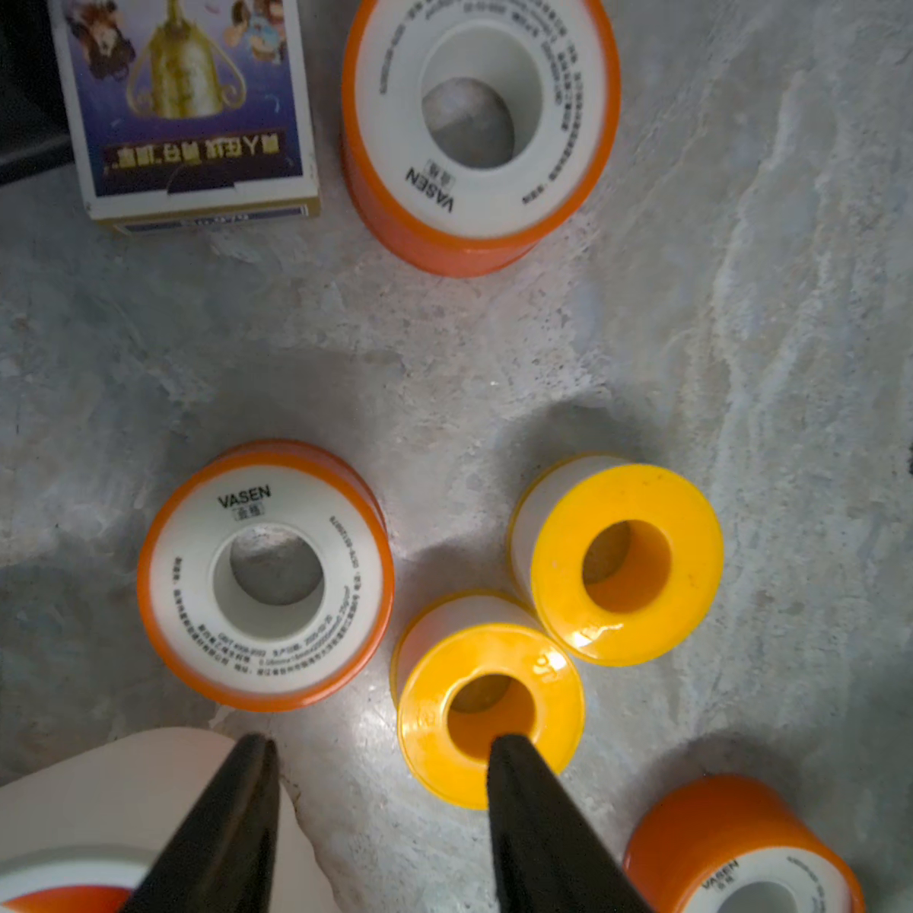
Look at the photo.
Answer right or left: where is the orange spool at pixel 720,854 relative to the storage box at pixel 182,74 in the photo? Right
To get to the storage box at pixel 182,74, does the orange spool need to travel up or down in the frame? Up
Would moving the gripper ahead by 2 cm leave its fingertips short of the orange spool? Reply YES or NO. YES
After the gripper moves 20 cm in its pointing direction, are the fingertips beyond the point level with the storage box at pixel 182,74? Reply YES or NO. YES
